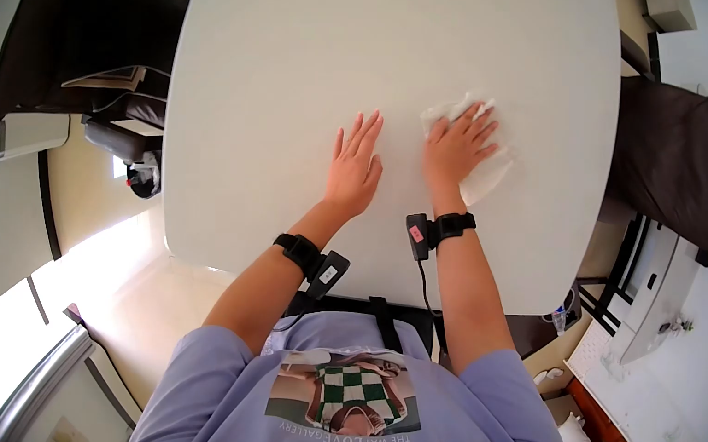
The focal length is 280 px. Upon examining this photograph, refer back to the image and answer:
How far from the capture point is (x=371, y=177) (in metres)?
0.396

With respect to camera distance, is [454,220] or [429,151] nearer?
[454,220]

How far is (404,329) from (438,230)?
0.187 metres

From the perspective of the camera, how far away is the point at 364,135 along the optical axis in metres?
0.398

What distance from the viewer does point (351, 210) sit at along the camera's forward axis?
0.401 m

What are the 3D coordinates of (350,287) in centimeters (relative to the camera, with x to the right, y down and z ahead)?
(-0.7, 13.2, 55.1)

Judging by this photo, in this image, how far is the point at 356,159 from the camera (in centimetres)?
38.6

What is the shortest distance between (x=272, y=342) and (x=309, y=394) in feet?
0.799

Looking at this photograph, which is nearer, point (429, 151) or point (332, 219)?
point (332, 219)

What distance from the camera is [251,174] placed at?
92.6cm

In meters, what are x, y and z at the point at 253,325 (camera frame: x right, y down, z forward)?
(-0.118, 0.123, 0.300)

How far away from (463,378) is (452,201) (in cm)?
26.0

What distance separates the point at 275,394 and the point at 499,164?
48.0cm

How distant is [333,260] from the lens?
0.375 m

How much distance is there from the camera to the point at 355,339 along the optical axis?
1.322 ft

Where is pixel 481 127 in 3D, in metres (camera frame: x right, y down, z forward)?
(0.218, -0.159, 0.429)

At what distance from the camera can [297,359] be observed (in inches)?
10.74

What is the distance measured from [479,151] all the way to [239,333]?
456 millimetres

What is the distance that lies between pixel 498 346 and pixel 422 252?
175 mm

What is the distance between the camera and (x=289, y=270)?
0.345 m
